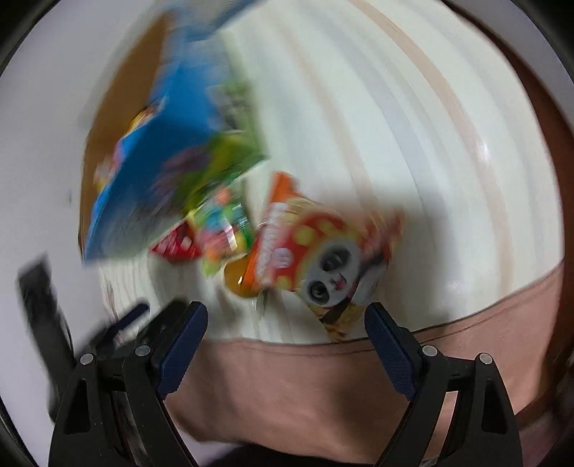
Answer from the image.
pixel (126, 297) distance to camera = 0.366 m
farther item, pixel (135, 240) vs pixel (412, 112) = pixel (135, 240)
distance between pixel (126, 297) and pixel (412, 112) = 0.532 m
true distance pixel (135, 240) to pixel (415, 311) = 0.330 m
